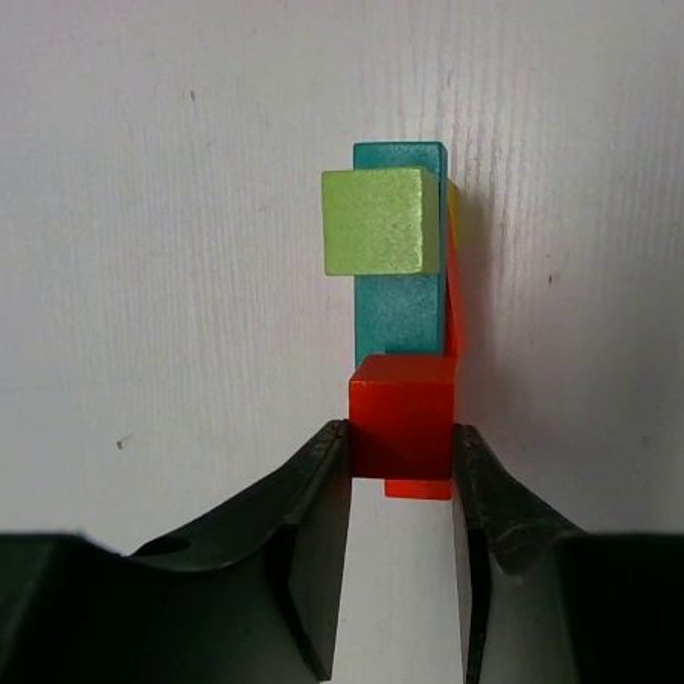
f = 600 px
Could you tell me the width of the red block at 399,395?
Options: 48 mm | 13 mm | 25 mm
25 mm
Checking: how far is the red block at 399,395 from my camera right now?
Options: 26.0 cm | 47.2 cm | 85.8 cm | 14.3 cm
14.3 cm
